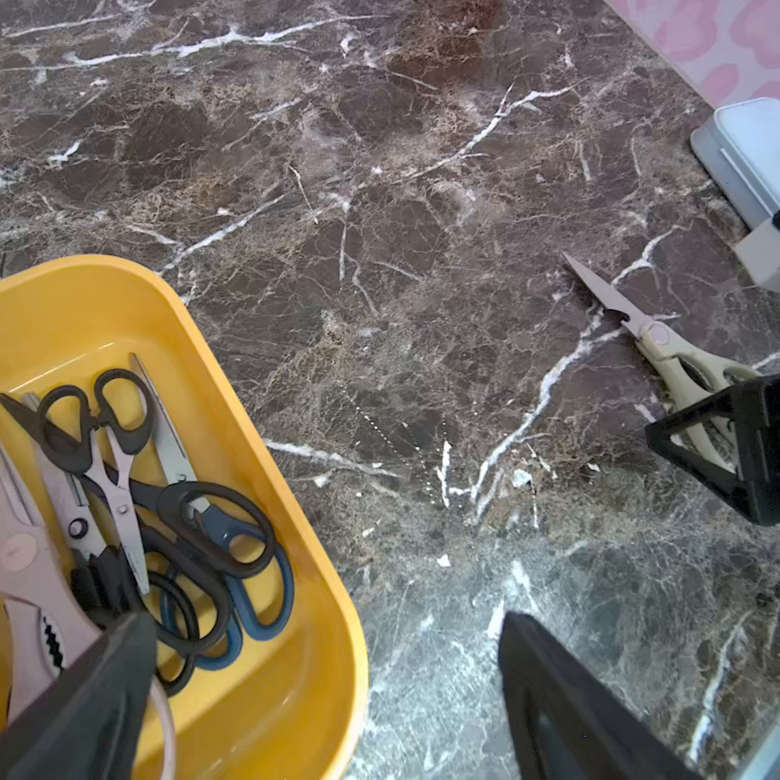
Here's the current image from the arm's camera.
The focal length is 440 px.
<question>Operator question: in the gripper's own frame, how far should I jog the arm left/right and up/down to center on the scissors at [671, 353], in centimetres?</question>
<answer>It's 24 centimetres right and 3 centimetres down in the gripper's frame.</answer>
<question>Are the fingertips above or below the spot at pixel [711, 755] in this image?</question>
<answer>The fingertips appear above the spot at pixel [711, 755] in the image.</answer>
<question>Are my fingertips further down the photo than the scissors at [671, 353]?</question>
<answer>Yes.</answer>
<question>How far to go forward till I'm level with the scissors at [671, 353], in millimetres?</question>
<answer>About 221 millimetres.</answer>
